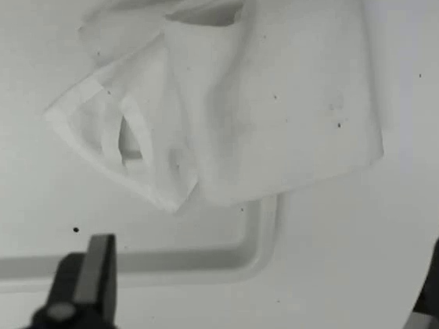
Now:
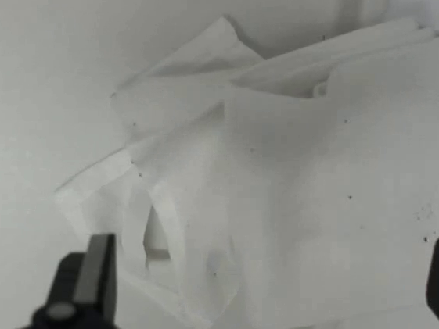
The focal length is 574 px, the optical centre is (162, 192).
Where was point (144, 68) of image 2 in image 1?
[105, 2]
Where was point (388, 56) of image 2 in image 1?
out of view
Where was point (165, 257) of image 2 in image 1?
[138, 156]
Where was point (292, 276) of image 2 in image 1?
[235, 163]
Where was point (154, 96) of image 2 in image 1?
[113, 29]
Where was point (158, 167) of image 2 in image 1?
[122, 86]
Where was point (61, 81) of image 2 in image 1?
[38, 20]
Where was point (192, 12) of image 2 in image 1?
out of view
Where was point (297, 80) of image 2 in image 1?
[221, 10]
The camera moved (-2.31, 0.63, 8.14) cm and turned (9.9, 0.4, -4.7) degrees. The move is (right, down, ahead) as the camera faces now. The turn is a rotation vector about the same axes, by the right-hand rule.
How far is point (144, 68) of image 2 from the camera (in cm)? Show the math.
Same point in image 1: (105, 2)
Lens distortion: small
Without the rotation = (105, 2) rotated by (-9.9, -0.4, 4.7) degrees = (115, 103)
Parallax in y = 103 - 68 = 35 px
Pixels from centre = 103 - 192 = -89 px
Depth = (focal length × move down - pixels from centre × move ahead) / parallax = (574 × 0.63 - (-89) × 8.14) / 35 = (361.62 - (-724.46)) / 35 = 1086.08 / 35 = 31.0 cm
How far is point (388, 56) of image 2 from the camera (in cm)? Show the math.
Same point in image 1: out of view, so can't triangulate
Depth ≈ 26.2 cm
